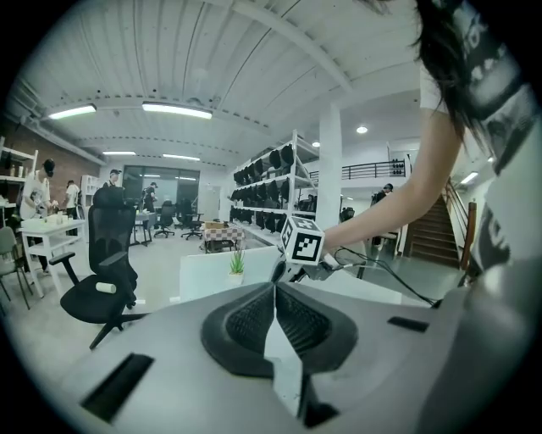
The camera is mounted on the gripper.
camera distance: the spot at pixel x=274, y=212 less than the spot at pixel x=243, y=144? yes
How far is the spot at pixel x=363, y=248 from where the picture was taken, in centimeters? approx. 117 cm
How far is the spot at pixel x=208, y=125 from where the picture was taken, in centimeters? approx. 250 cm
